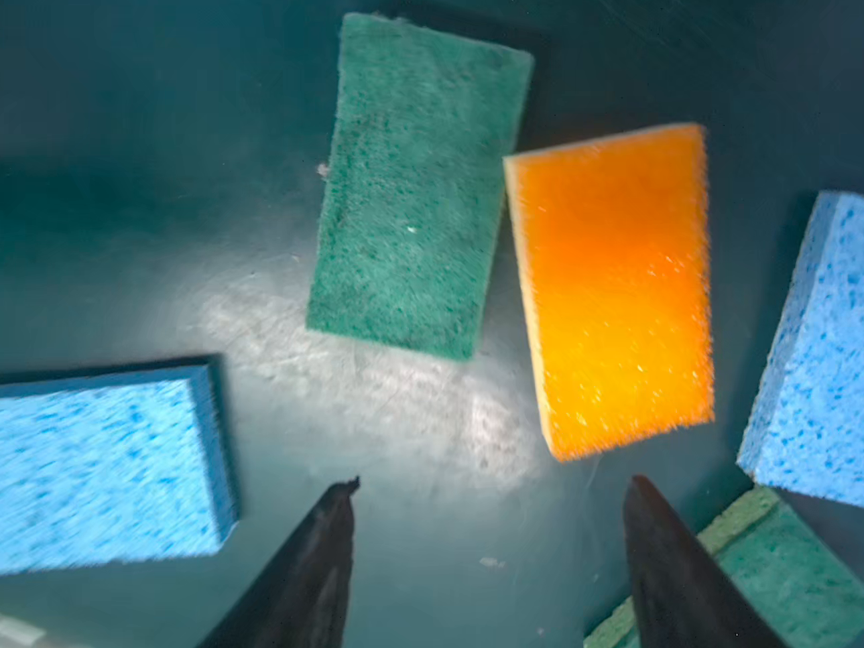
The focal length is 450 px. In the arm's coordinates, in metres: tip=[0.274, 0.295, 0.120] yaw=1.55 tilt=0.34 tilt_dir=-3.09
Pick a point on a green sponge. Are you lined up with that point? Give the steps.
Green sponge: at (418, 189)
Going straight down, the gripper lands at: (484, 347)
Offset right in the image ≈ -0.025 m
Offset up in the image ≈ 0.065 m
Image right, in the arm's axes = (cos(yaw), sin(yaw)) = (cos(1.55), sin(1.55)) = (0.021, 1.000)
Image up, in the arm's axes = (-sin(yaw), cos(yaw)) = (-1.000, 0.021)
Move = offset right × image right + offset up × image up = -0.025 × (0.021, 1.000) + 0.065 × (-1.000, 0.021) = (-0.066, -0.024) m
Target = tip + move = (0.274, 0.295) + (-0.066, -0.024) = (0.208, 0.271) m
Distance to move = √((-0.066)² + (-0.024)²) = 0.070 m
Lined up (within 0.02 m)? 0.070 ≥ 0.02, so no
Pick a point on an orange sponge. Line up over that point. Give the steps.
Orange sponge: at (612, 287)
Going straight down, the gripper lands at: (484, 347)
Offset right in the image ≈ 0.050 m
Offset up in the image ≈ 0.030 m
Image right, in the arm's axes = (cos(yaw), sin(yaw)) = (cos(1.55), sin(1.55)) = (0.021, 1.000)
Image up, in the arm's axes = (-sin(yaw), cos(yaw)) = (-1.000, 0.021)
Move = offset right × image right + offset up × image up = 0.050 × (0.021, 1.000) + 0.030 × (-1.000, 0.021) = (-0.029, 0.051) m
Target = tip + move = (0.274, 0.295) + (-0.029, 0.051) = (0.245, 0.346) m
Distance to move = √((-0.029)² + 0.051²) = 0.059 m
Lined up already (within 0.02 m)? 0.059 ≥ 0.02, so no
